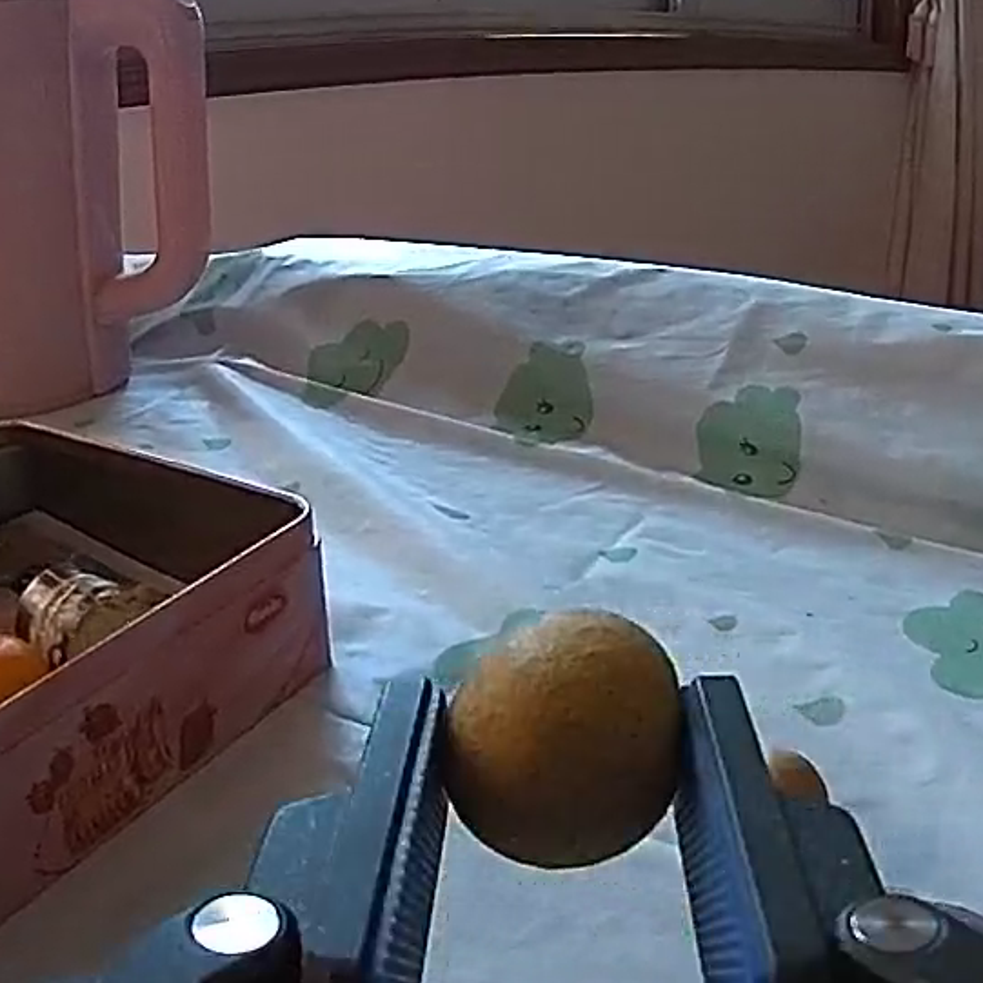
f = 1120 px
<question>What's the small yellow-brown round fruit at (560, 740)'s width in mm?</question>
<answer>To fit around the small yellow-brown round fruit at (560, 740), the fingers should spread 23 millimetres.</answer>
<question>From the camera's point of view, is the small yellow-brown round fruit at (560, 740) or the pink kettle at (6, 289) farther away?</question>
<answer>Of the pink kettle at (6, 289) and the small yellow-brown round fruit at (560, 740), the camera is farther from the pink kettle.</answer>
